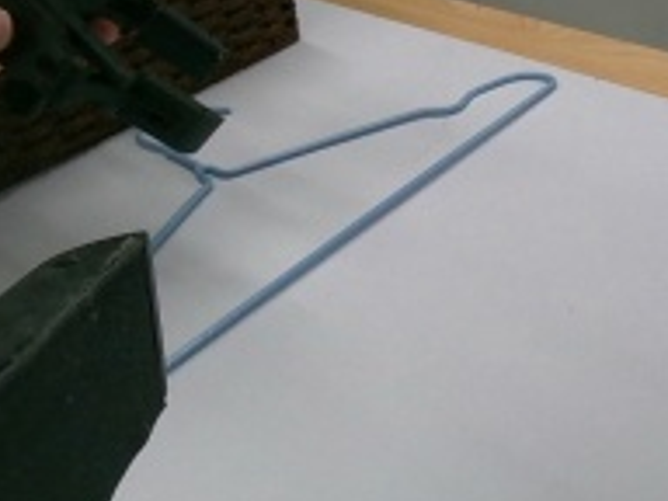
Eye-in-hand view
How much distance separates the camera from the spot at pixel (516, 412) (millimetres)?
Around 283 mm
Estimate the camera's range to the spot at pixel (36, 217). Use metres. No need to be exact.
Around 0.44 m
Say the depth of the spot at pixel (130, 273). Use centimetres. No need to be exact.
Around 9 cm
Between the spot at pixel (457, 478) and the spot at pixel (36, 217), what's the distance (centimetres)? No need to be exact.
Around 29 cm
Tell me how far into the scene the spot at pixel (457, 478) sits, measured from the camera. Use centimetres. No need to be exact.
Around 27 cm
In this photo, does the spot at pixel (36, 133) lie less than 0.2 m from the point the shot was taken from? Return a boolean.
False
